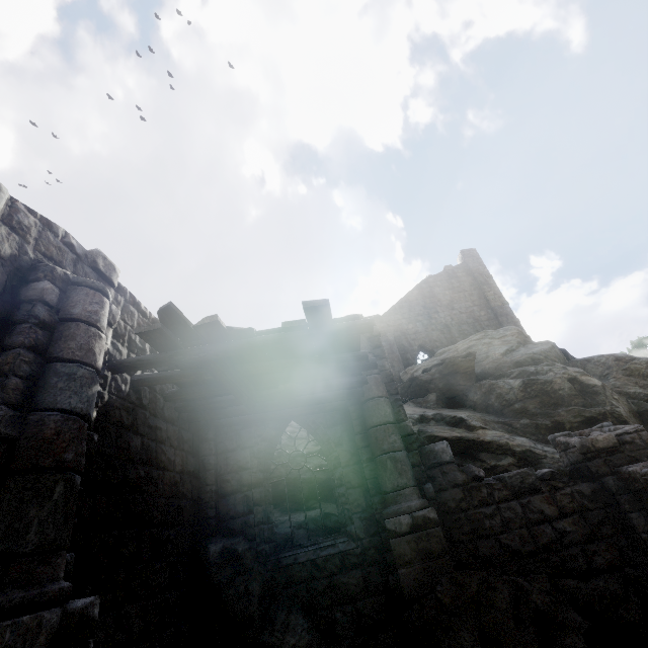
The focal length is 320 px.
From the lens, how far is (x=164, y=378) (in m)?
5.57

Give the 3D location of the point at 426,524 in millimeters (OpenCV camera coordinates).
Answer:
(1945, 3804, 6133)

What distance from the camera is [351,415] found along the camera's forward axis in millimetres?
7836

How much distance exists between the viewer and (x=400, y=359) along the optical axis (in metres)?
22.5

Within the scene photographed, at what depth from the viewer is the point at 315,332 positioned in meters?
4.89

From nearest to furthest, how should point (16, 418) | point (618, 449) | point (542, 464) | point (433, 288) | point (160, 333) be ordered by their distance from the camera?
point (16, 418) < point (160, 333) < point (618, 449) < point (542, 464) < point (433, 288)

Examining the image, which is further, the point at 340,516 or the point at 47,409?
the point at 340,516

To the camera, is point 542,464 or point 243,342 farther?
point 542,464

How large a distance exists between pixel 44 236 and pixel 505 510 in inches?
376

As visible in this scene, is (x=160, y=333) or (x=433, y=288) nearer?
(x=160, y=333)

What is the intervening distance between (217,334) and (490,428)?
10.7 m

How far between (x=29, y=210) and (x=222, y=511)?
668 centimetres

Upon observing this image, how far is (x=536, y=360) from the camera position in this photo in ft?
48.9

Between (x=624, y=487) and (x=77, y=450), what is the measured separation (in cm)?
933

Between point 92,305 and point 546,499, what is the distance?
904 centimetres

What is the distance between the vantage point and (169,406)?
6.99 m

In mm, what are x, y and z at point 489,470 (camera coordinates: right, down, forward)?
(4858, 4293, 9508)

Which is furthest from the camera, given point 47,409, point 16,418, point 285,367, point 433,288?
point 433,288

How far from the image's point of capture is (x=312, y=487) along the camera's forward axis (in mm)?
9617

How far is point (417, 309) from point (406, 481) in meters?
19.7

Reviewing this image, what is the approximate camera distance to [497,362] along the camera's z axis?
15.9 metres

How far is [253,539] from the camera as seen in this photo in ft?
22.8

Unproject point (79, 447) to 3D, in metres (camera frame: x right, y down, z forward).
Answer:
(-2.80, 1.41, 3.71)
